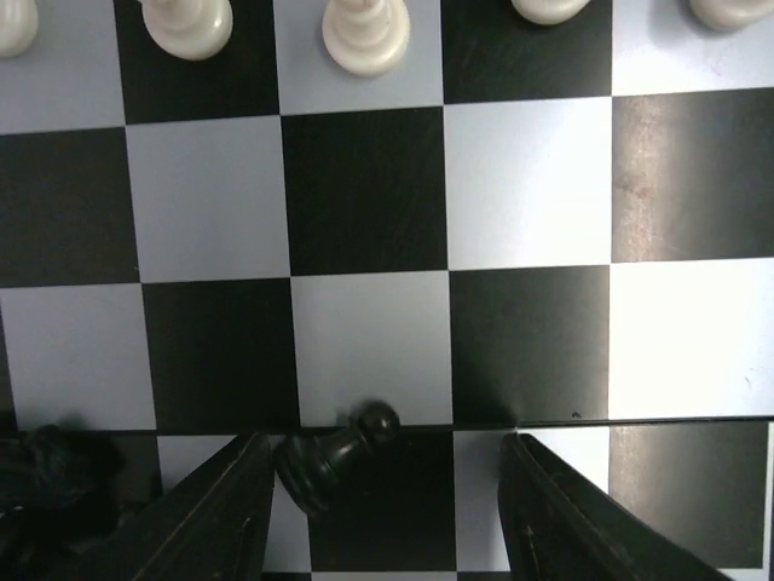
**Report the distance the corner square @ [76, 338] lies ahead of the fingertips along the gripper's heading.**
approx. 14 millimetres

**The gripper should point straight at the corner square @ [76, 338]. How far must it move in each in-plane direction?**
left by 66 millimetres, up by 21 millimetres

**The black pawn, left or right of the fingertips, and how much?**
left by 14 millimetres

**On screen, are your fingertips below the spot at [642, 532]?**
no

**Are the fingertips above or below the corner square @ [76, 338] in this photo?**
below

